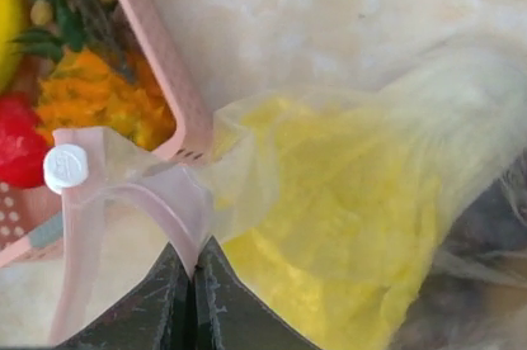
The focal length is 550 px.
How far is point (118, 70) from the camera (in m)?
0.366
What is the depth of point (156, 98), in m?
0.375
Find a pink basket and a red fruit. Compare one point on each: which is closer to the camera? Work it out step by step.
Pink basket: pixel (8, 220), depth ≈ 46.5 cm
Red fruit: pixel (12, 146), depth ≈ 42.1 cm
Compare the depths: 42.1 < 46.5
Closer: red fruit
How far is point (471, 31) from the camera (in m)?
0.356
